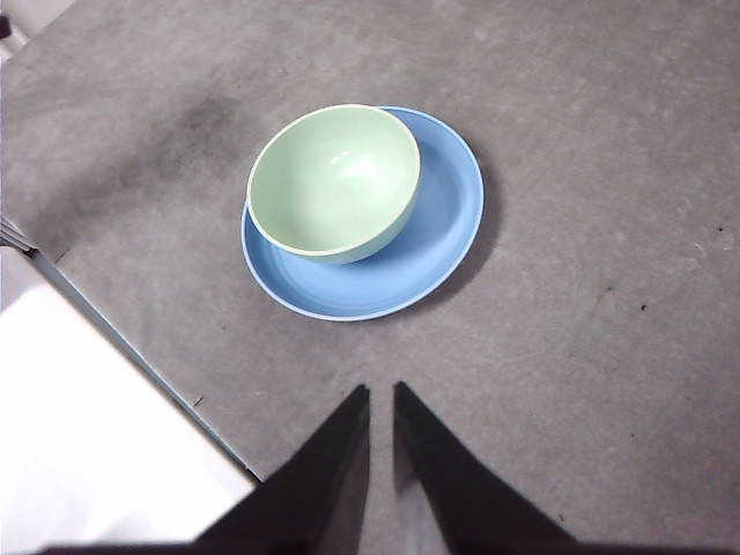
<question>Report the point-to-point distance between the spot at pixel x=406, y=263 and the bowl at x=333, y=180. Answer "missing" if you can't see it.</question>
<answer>10.3 centimeters</answer>
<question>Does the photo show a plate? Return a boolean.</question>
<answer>true</answer>
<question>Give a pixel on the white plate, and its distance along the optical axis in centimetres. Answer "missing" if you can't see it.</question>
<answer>missing</answer>
